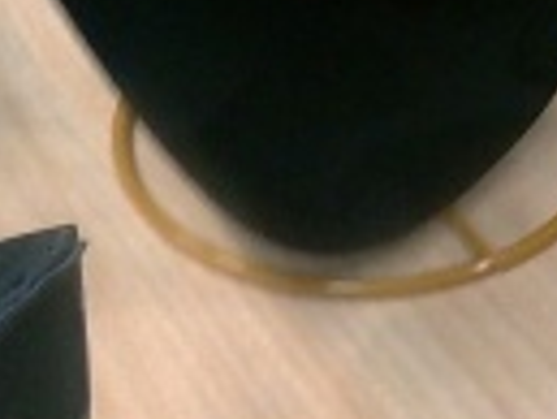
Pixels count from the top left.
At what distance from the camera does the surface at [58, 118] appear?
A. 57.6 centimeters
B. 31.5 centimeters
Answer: B.
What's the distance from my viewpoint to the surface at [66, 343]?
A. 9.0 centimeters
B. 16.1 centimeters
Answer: A.
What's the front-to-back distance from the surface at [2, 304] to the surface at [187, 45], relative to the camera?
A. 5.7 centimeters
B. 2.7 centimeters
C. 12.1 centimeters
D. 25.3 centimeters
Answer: C.
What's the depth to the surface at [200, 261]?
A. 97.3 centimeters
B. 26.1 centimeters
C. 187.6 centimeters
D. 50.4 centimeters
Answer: B.
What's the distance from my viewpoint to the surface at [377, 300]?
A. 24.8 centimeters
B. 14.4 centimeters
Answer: A.
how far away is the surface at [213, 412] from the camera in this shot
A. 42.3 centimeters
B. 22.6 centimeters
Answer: B.
